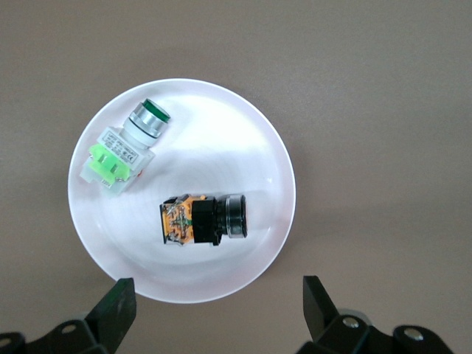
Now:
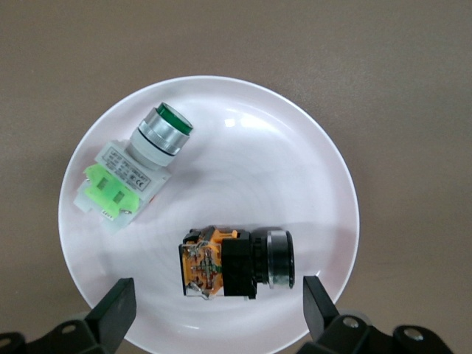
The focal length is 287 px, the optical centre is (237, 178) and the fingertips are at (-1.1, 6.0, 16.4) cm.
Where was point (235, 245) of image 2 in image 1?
[202, 204]
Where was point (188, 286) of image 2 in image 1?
[167, 236]
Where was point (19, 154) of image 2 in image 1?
[36, 140]
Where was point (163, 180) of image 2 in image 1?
[148, 156]
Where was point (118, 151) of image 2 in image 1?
[114, 134]
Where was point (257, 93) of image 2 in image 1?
[219, 92]
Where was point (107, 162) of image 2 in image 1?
[105, 142]
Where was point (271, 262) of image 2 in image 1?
[228, 216]
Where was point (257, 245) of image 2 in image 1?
[219, 204]
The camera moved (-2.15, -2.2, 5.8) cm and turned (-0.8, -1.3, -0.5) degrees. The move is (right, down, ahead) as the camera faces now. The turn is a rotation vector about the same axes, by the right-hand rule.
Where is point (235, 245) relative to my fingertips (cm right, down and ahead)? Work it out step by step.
In image 1: (202, 204)
Lens distortion: small
Without the rotation = (202, 204) rotated by (0.8, 1.3, 0.5) degrees = (208, 200)
Parallax in y = 200 − 245 = -45 px
Pixels from centre = 200 − 178 = 22 px
Depth = (focal length × move down − pixels from centre × move ahead) / parallax = (287 × (-2.2) − 22 × 5.8) / (-45) = (-631.4 − 127.6) / (-45) = -759 / (-45) = 16.9 cm
Right of the camera = (x − centre x) × depth / focal length = (235 − 237) × 16.9 / 287 = -0.1 cm
Down from the camera = (y − centre y) × depth / focal length = (245 − 178) × 16.9 / 287 = 3.9 cm
From the fingertips = (right, down, depth) − fingertips = (-0.1, 3.9, 16.9) − (-1.1, 6.0, 16.4) = (1.0, -2.1, 0.5) cm
Between the fingers? no
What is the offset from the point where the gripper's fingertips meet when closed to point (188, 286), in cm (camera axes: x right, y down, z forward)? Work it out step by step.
In image 1: (167, 236)
Lens distortion: small
Without the rotation = (167, 236) rotated by (0.8, 1.3, 0.5) degrees = (174, 231)
Parallax in y = 231 − 286 = -55 px
Pixels from centre = 231 − 178 = 53 px
Depth = (focal length × move down − pixels from centre × move ahead) / parallax = (287 × (-2.2) − 53 × 5.8) / (-55) = (-631.4 − 307.4) / (-55) = -938.8 / (-55) = 17.1 cm
Right of the camera = (x − centre x) × depth / focal length = (188 − 237) × 17.1 / 287 = -2.9 cm
Down from the camera = (y − centre y) × depth / focal length = (286 − 178) × 17.1 / 287 = 6.4 cm
From the fingertips = (right, down, depth) − fingertips = (-2.9, 6.4, 17.1) − (-1.1, 6.0, 16.4) = (-1.8, 0.4, 0.7) cm
Between the fingers? maybe
